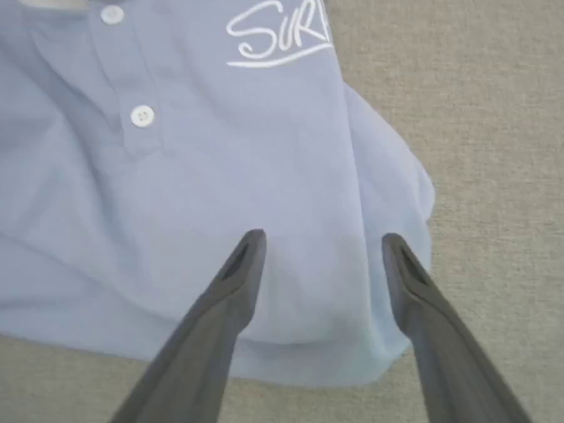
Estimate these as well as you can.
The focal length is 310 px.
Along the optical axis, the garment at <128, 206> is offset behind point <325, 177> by 3cm.
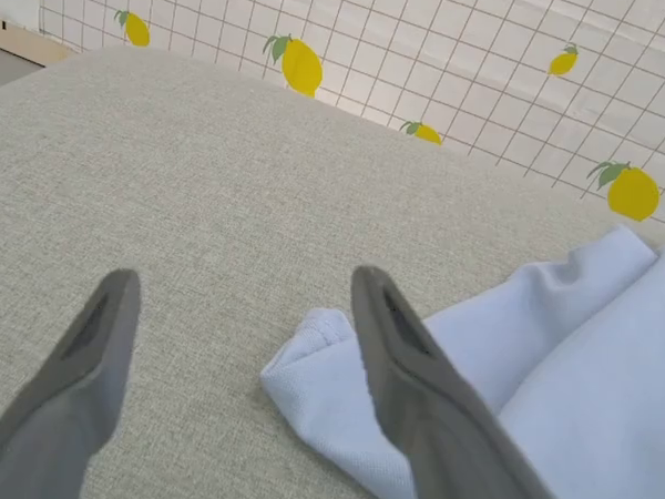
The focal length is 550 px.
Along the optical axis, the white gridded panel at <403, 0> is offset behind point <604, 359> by 61cm.
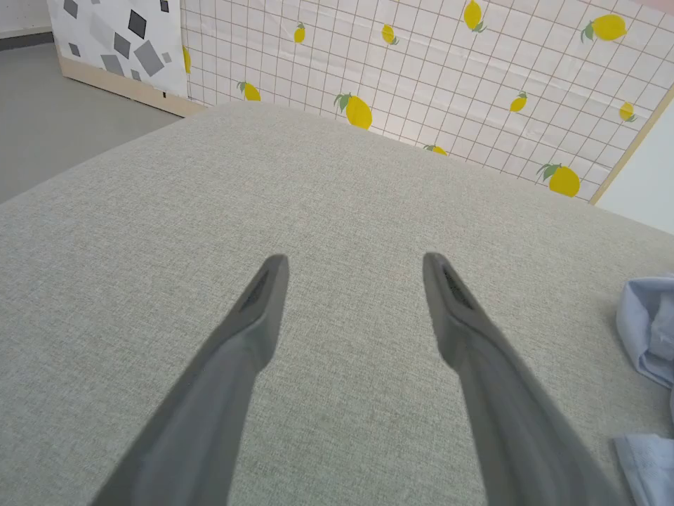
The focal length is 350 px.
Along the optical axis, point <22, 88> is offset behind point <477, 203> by 77cm.
